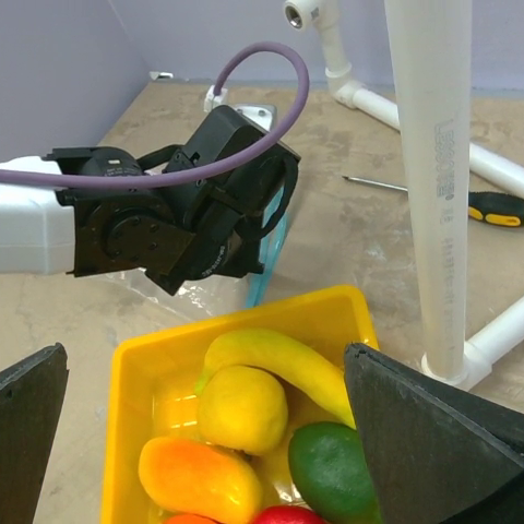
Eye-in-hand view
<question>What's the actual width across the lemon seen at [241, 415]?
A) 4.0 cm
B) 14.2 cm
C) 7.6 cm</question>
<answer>C</answer>
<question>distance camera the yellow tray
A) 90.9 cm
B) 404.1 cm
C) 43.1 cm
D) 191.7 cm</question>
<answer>C</answer>
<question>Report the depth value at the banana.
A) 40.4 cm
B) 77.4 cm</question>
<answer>A</answer>
